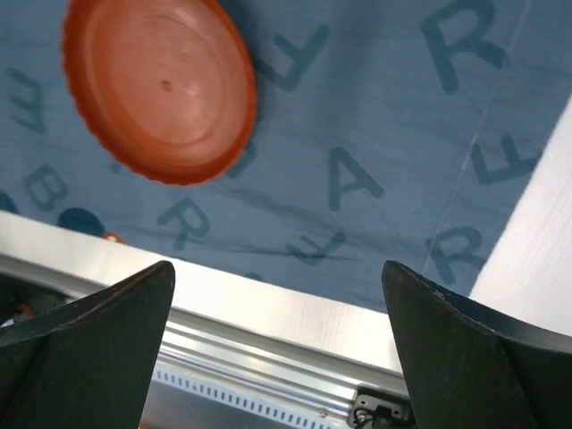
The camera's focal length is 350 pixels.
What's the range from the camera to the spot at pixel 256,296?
~39.8 cm
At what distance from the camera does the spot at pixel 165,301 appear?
~13.8 cm
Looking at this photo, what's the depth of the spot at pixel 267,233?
~35.3 cm
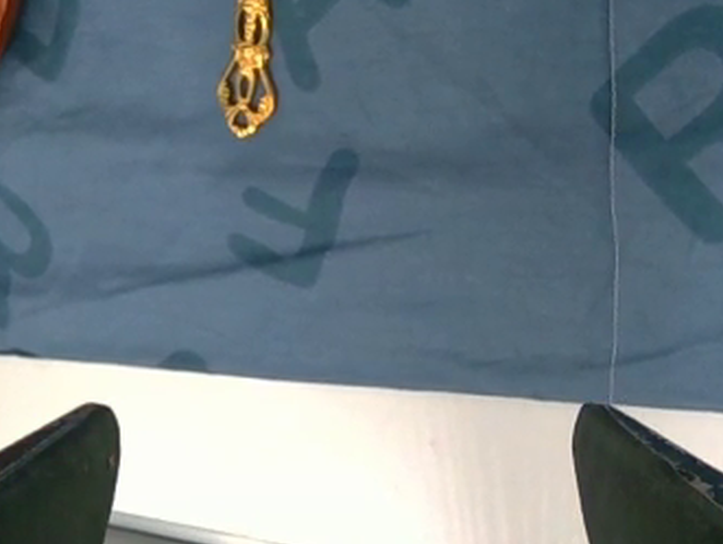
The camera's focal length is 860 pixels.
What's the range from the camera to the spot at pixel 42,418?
~37.9 cm
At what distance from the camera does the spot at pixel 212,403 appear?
~33.5 cm
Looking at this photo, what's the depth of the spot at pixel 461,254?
~26.7 cm
